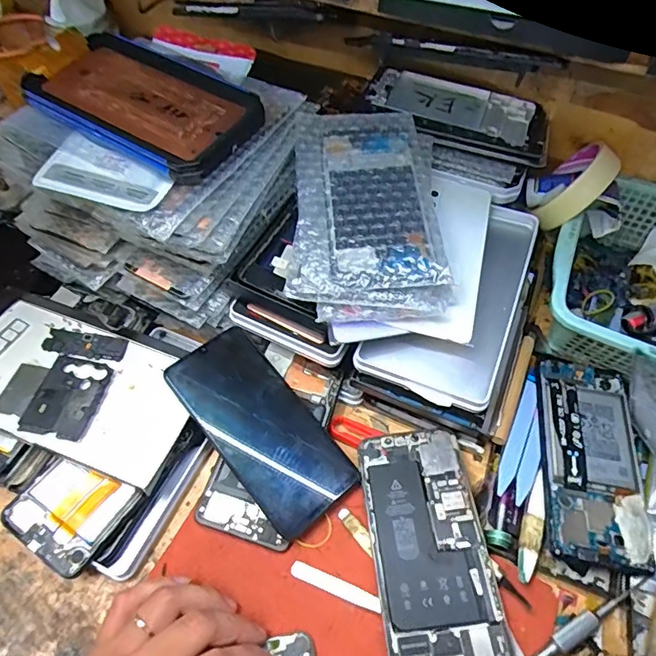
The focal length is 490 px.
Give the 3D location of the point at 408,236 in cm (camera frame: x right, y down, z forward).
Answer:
(5.5, -6.2, 32.9)

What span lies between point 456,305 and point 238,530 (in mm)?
225

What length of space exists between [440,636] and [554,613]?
0.09 m

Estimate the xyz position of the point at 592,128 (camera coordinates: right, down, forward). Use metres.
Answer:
(0.233, -0.176, 0.428)

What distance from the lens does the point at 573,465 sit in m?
0.36

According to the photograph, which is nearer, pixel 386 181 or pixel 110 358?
pixel 386 181

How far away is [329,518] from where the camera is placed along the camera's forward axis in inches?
13.96

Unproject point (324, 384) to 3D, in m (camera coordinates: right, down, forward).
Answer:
(-0.003, 0.046, 0.397)

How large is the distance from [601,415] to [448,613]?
190 mm

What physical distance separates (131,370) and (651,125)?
478 mm

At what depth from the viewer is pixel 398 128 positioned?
39.0 cm

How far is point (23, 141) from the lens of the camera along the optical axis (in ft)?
1.15

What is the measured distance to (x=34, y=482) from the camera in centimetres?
35.0

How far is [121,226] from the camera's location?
0.35 metres

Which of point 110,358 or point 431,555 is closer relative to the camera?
point 431,555

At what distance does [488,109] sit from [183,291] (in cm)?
30.2

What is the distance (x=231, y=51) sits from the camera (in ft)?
1.35

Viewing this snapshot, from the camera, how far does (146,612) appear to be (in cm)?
28.8

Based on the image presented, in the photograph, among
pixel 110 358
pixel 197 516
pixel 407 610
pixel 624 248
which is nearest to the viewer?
pixel 407 610

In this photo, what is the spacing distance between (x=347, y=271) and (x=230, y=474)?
0.17m

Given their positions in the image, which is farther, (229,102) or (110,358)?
(110,358)

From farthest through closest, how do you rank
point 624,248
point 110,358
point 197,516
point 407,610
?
point 624,248, point 110,358, point 197,516, point 407,610

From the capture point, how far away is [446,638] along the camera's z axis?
0.30 metres
